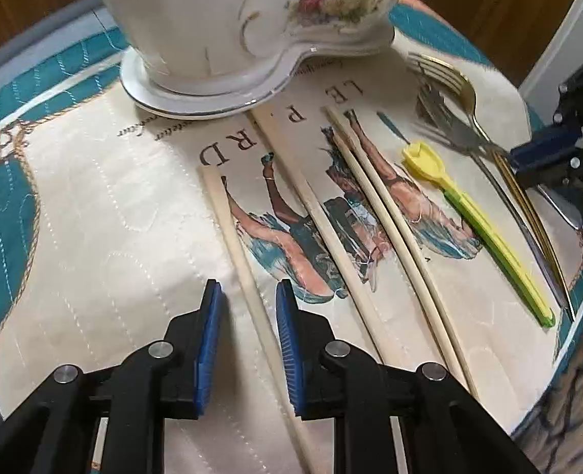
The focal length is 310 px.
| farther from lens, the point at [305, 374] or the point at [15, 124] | The point at [15, 124]. |
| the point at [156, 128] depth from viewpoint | 15.0cm. |
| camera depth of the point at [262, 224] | 14.0cm. |
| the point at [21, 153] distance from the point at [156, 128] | 9.0cm. |
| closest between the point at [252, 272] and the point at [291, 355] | The point at [291, 355]. |
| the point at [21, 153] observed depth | 13.1cm. |
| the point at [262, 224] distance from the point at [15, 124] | 17.4cm. |
